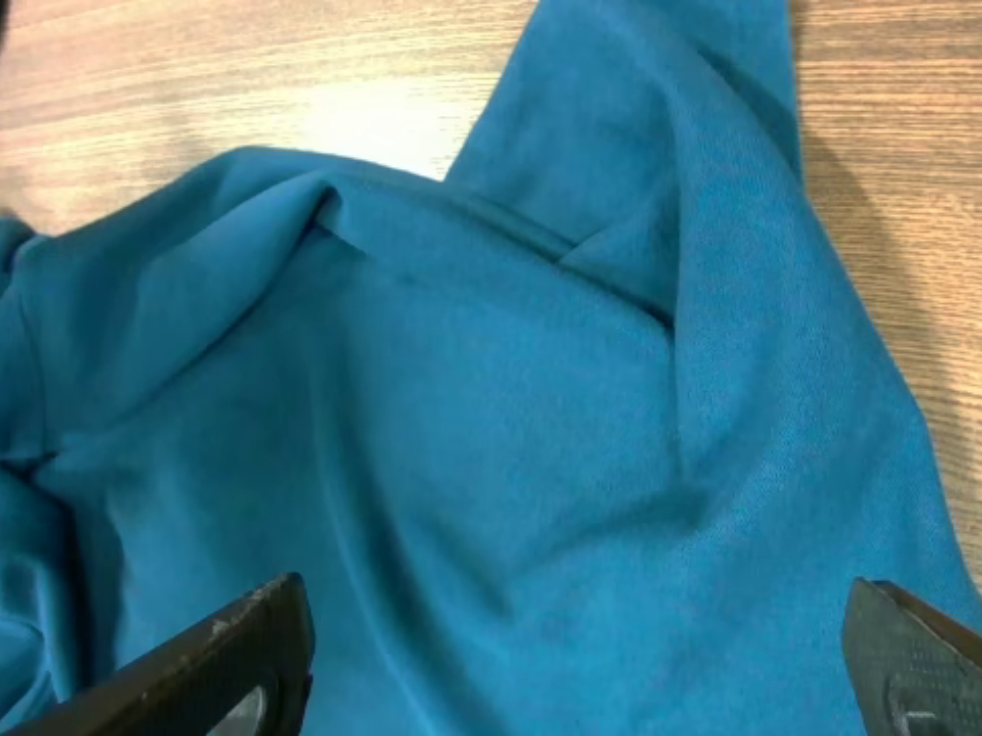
How far in front of the end effector tip, along its axis, is the fabric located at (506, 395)?
[A] 250 millimeters
[B] 168 millimeters
Answer:
[B] 168 millimeters
Side of the fabric with respect to the end effector: left or right?
[A] left
[B] right
Answer:
[A] left
